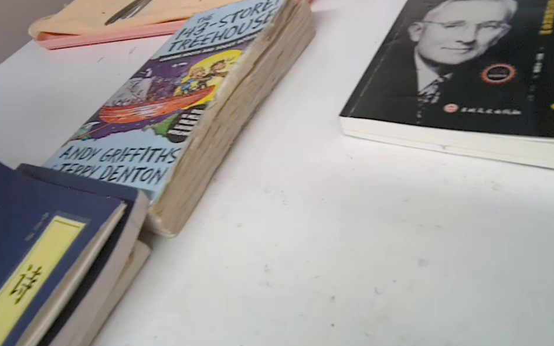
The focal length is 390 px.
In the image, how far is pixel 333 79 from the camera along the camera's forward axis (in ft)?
0.802

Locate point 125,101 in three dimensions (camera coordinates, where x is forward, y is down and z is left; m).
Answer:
(0.266, -0.045, 0.101)

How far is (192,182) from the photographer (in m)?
0.203

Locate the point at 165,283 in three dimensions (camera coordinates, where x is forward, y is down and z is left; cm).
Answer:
(18.1, 4.8, 5.1)

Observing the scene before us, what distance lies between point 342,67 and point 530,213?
14.0cm

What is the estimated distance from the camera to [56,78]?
0.388 meters

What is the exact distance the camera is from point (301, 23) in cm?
26.9

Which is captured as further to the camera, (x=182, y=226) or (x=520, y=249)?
(x=182, y=226)

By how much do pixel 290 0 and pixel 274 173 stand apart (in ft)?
0.394

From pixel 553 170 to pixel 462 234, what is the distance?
0.154 feet

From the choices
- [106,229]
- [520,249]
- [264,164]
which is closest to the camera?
[520,249]

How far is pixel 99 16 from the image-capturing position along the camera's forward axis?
1.500 feet

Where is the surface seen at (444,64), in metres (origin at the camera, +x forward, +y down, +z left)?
(0.201, -0.052, -0.086)

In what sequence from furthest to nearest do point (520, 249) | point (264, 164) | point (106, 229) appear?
point (264, 164), point (106, 229), point (520, 249)

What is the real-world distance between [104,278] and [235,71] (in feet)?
0.407

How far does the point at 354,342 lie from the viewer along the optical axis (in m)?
0.138

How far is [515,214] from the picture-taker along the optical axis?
0.150 m

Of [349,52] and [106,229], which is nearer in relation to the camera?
[106,229]

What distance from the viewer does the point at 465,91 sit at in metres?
0.183

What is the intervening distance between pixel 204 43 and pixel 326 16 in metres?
0.097

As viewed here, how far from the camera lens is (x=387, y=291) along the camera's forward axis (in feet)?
0.478

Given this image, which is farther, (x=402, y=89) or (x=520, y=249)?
(x=402, y=89)

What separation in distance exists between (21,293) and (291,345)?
0.111m
